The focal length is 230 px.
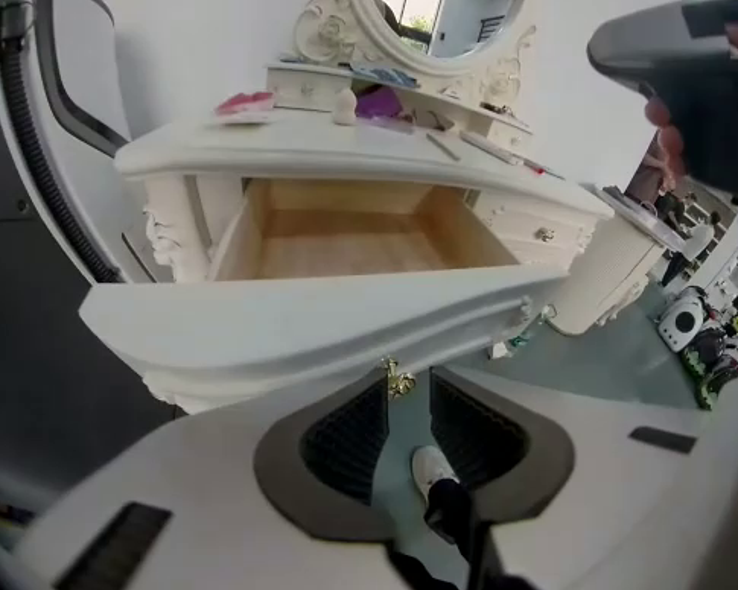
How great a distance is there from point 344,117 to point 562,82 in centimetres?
82.7

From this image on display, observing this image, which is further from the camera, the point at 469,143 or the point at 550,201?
the point at 469,143

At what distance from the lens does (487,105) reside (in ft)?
1.40

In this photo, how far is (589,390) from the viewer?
870 millimetres

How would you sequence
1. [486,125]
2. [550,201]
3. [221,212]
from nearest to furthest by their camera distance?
1. [221,212]
2. [550,201]
3. [486,125]

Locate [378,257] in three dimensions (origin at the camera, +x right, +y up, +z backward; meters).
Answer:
(0.012, 0.053, -0.327)

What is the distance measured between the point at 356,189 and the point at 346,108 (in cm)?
13.3

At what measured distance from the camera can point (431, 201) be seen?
1.271 ft

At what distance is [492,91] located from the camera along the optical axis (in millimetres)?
451

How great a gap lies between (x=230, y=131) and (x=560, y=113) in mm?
1025

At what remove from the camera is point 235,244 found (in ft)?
0.66

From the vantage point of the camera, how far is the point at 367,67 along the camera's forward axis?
0.35 metres

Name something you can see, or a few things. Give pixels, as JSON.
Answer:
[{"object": "gold knob", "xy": [396, 379]}]

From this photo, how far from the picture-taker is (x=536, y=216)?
352 millimetres

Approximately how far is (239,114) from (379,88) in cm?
30.8

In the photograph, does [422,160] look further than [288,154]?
Yes

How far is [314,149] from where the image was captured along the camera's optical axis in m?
0.21

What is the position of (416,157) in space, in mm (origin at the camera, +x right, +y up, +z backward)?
(54, 171, -248)
